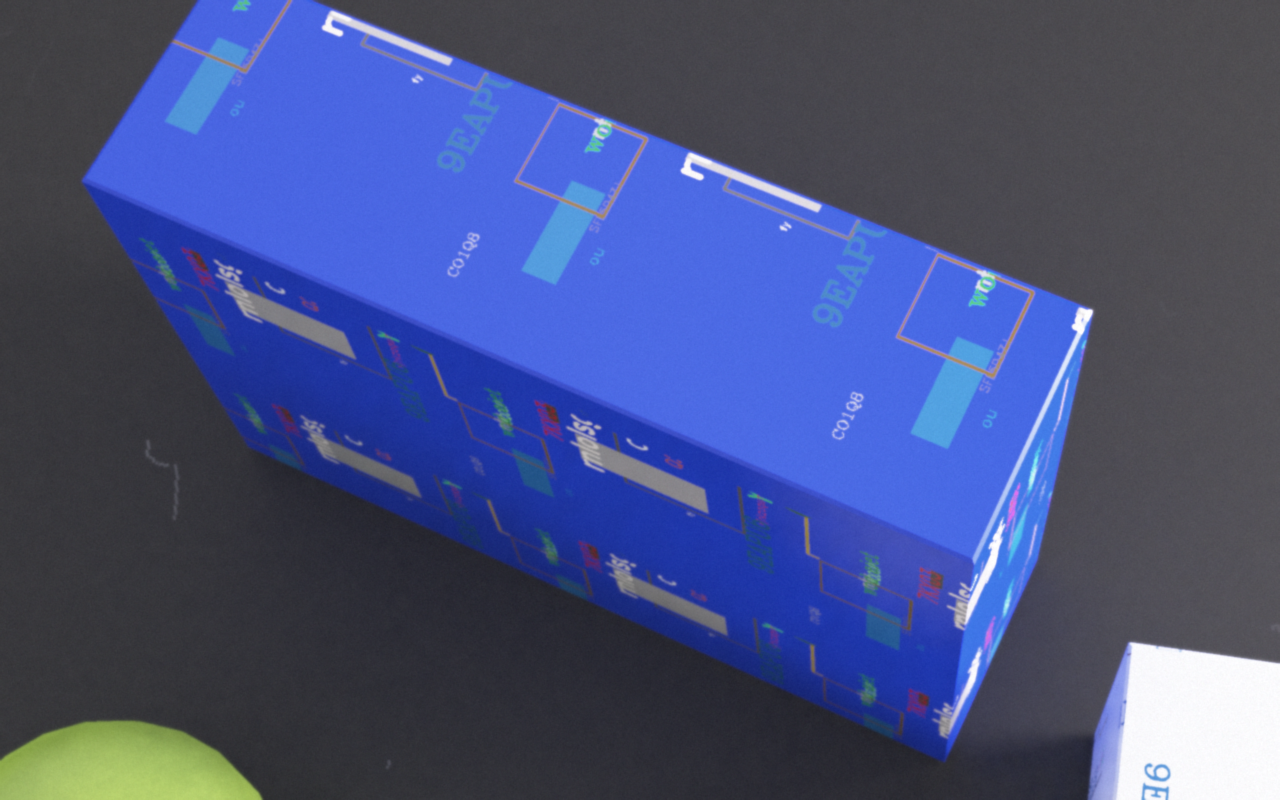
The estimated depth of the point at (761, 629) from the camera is 55.6 cm.
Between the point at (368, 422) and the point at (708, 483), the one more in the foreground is the point at (708, 483).
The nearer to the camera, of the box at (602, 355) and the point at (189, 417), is the box at (602, 355).
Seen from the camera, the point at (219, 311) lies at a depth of 53.4 cm.
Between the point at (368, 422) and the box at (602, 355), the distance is 10.6 cm.
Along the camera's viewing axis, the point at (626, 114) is 66.6 cm out.
